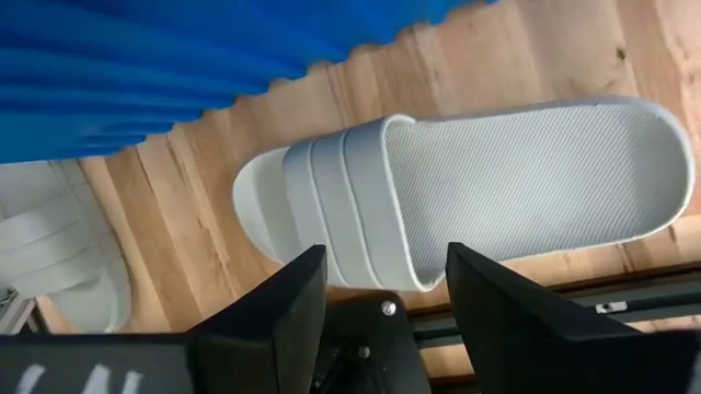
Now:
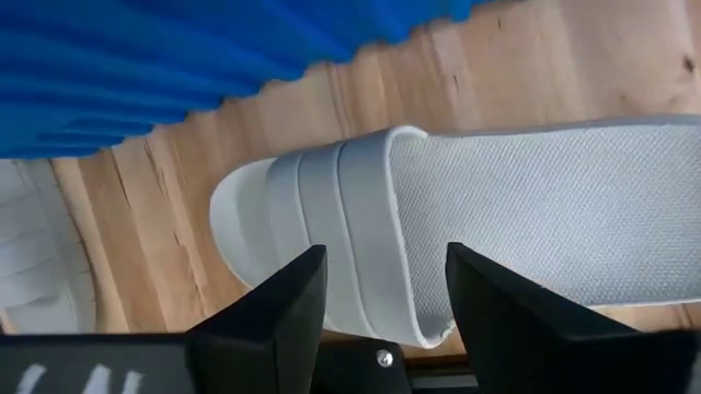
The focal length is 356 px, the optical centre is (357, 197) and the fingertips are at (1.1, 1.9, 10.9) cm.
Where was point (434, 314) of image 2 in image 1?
[428, 267]
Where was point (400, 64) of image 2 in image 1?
[389, 61]
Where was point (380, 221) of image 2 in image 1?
[381, 196]
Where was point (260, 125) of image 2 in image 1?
[270, 119]
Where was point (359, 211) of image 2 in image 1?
[365, 187]
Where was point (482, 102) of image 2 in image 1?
[459, 91]
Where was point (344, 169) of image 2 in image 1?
[349, 153]
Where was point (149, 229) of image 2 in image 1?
[174, 215]
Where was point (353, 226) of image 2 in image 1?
[360, 201]
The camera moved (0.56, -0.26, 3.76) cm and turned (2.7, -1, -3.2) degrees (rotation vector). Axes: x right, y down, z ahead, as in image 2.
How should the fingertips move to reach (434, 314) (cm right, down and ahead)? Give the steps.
In image 1: (428, 267)
Lens distortion: small
With the camera's turn undone = (428, 267) rotated by (-2.7, 1, 3.2) degrees = (431, 289)
Parallax in y = 289 - 314 = -25 px
Pixels from centre = 289 - 197 = 92 px
Depth = (focal length × move down - pixels from centre × move ahead) / parallax = (356 × (-0.26) - 92 × 3.76) / (-25) = (-92.56 - 345.92) / (-25) = -438.48 / (-25) = 17.5 cm
Right of the camera = (x - centre x) × depth / focal length = (434 - 357) × 17.5 / 356 = 3.8 cm
Down from the camera = (y - centre y) × depth / focal length = (314 - 197) × 17.5 / 356 = 5.8 cm
From the fingertips = (right, down, depth) - fingertips = (3.8, 5.8, 17.5) - (1.1, 1.9, 10.9) = (2.7, 3.9, 6.6) cm
Would closing now pinch that exact spot? no
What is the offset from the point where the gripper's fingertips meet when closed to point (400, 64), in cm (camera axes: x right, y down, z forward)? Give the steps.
In image 1: (389, 61)
Lens distortion: small
With the camera's turn undone = (389, 61) rotated by (-2.7, 1, 3.2) degrees = (402, 82)
Parallax in y = 82 - 64 = 18 px
Pixels from centre = 82 - 197 = -115 px
Depth = (focal length × move down - pixels from centre × move ahead) / parallax = (356 × (-0.26) - (-115) × 3.76) / 18 = (-92.56 - (-432.4)) / 18 = 339.84 / 18 = 18.9 cm
Right of the camera = (x - centre x) × depth / focal length = (400 - 357) × 18.9 / 356 = 2.3 cm
Down from the camera = (y - centre y) × depth / focal length = (64 - 197) × 18.9 / 356 = -7.1 cm
From the fingertips = (right, down, depth) - fingertips = (2.3, -7.1, 18.9) - (1.1, 1.9, 10.9) = (1.2, -9.0, 8.0) cm
Would closing now pinch that exact spot? no
